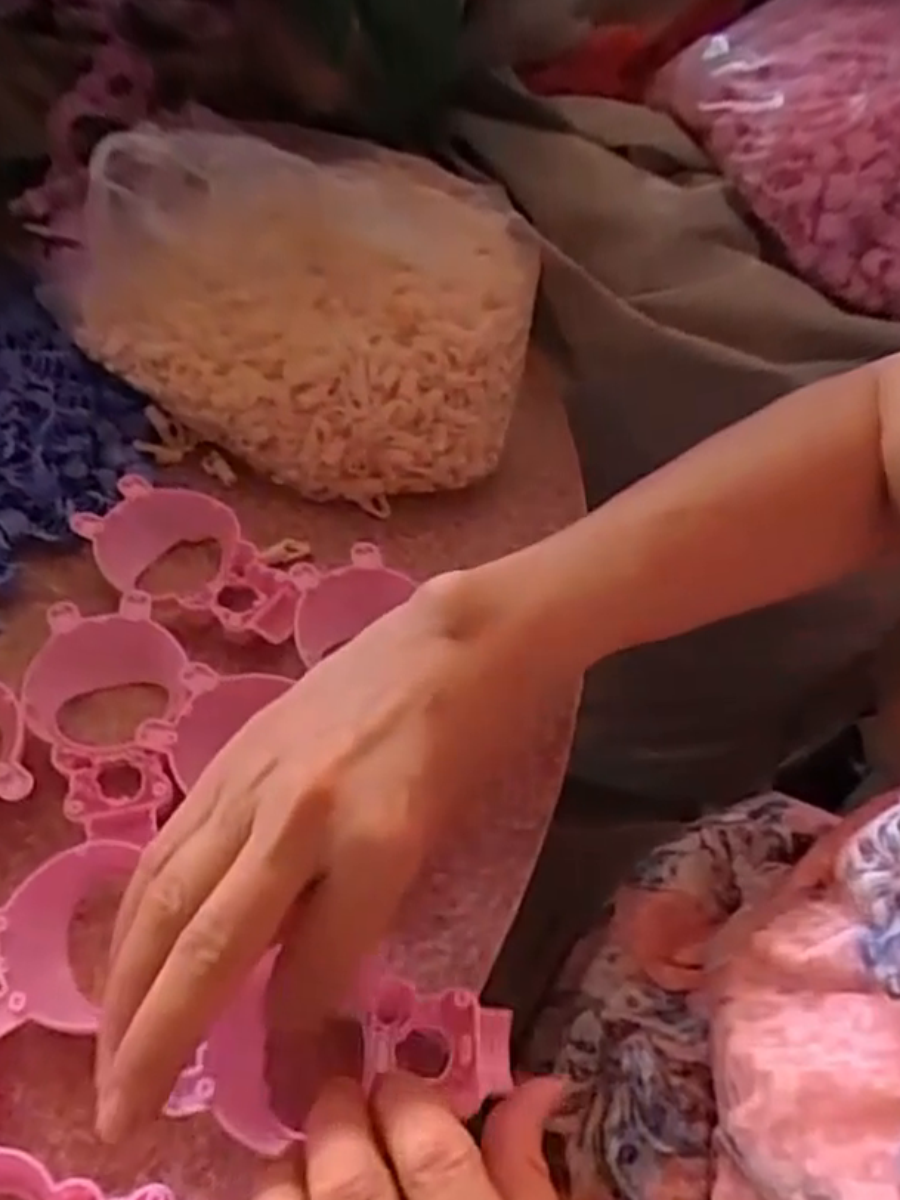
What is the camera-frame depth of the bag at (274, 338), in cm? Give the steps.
Opposite edges: (72, 274), (524, 368)
Real span across the line of sight ≈ 22.4 cm
Span in pixels = √((524 - 72)² + (368 - 274)²) = 462 px
Focal length ≈ 950 px
Depth = focal length × real span / span in pixels = 950 × 22.4 / 462 = 46.1 cm
